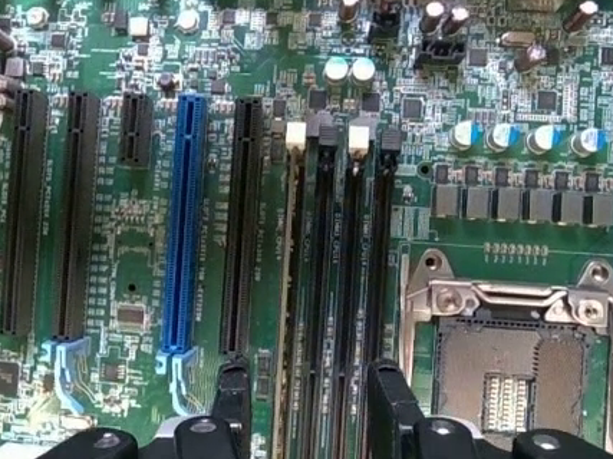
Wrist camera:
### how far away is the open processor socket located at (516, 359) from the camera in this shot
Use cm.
19.9 centimetres

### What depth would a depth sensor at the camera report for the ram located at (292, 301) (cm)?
20.0 centimetres

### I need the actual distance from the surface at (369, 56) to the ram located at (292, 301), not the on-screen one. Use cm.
9.2 centimetres

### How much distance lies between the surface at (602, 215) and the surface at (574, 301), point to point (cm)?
3.0 centimetres

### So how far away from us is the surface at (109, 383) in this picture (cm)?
20.4 centimetres

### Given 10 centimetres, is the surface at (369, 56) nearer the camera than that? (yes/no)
no

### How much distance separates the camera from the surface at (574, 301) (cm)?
19.7 centimetres

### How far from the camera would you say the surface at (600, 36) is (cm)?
20.3 centimetres

